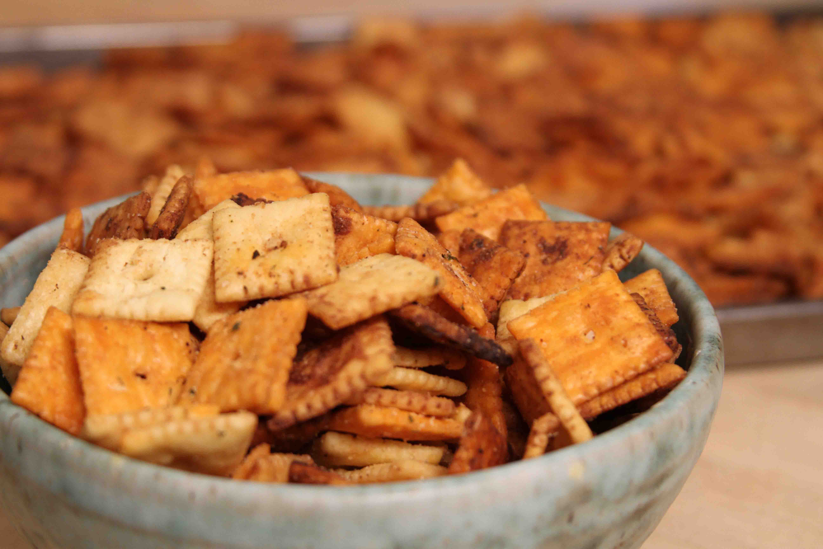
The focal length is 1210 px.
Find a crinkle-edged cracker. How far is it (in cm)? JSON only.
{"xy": [593, 337], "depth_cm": 23.8}
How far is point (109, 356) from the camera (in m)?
0.22
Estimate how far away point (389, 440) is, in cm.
22.5
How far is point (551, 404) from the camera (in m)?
0.22
